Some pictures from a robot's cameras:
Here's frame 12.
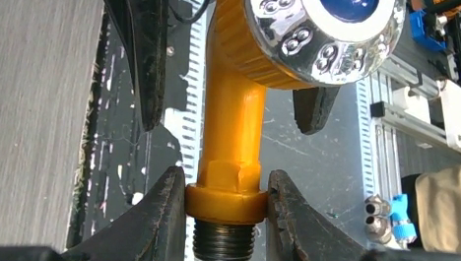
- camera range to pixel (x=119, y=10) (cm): 14.3
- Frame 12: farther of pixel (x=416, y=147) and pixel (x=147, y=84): pixel (x=416, y=147)
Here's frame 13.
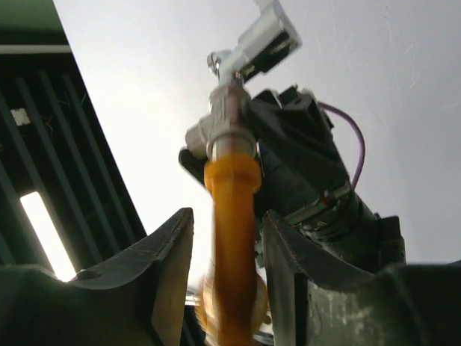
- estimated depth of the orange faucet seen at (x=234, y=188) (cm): 14.1
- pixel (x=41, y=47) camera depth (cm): 230.4
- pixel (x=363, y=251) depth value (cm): 28.0
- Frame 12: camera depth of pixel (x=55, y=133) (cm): 39.5
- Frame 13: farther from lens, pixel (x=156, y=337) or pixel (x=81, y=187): pixel (x=81, y=187)
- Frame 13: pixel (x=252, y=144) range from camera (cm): 16.2
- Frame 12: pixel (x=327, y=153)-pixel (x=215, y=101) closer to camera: pixel (x=215, y=101)
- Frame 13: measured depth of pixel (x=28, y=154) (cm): 250.7
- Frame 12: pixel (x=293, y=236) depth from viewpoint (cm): 8.7
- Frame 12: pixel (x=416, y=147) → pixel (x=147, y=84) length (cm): 86.7
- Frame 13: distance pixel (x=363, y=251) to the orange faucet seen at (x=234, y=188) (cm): 19.0
